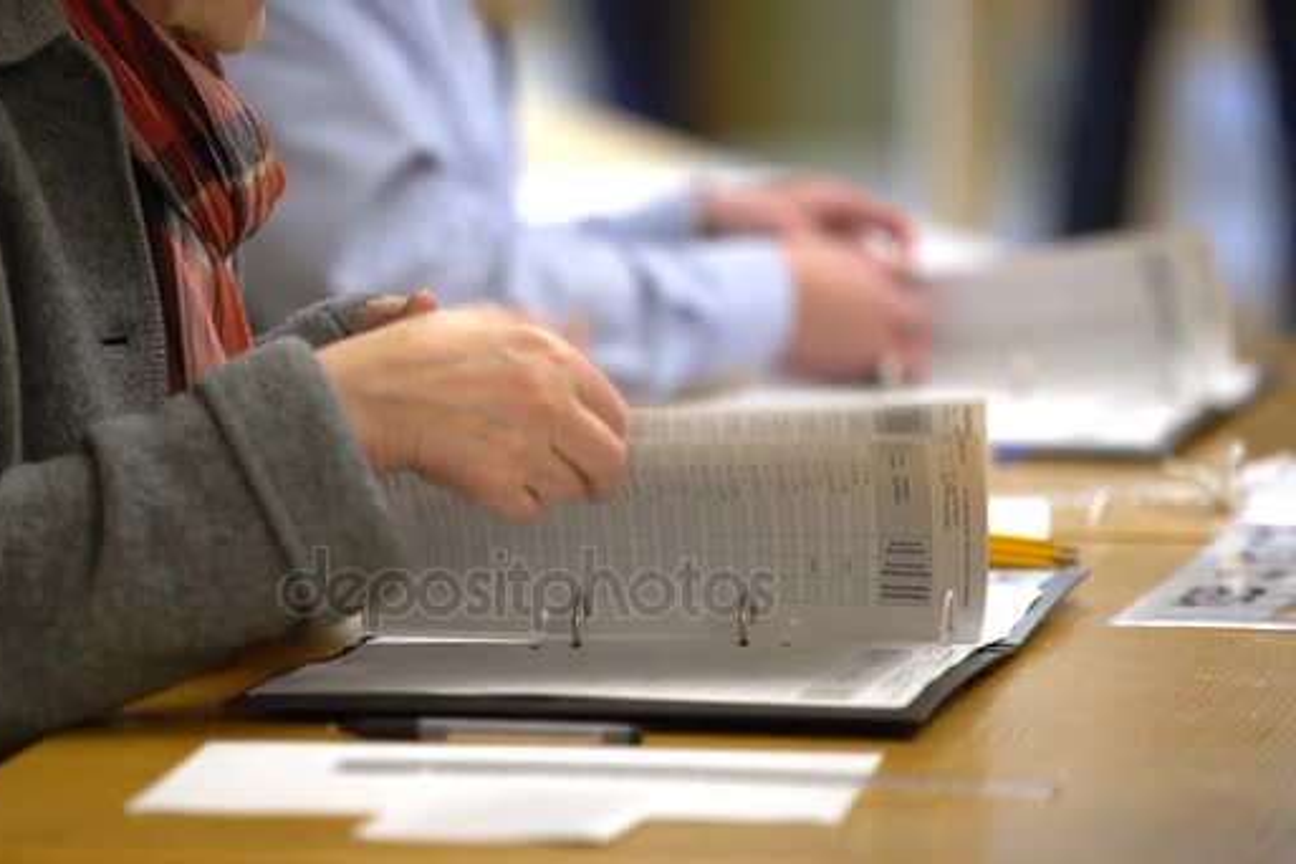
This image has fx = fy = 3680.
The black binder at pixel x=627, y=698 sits 164.2 cm from the camera.
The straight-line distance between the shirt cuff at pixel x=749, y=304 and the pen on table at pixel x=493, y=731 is 140.4 cm.
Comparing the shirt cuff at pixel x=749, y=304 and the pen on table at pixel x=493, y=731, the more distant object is the shirt cuff.
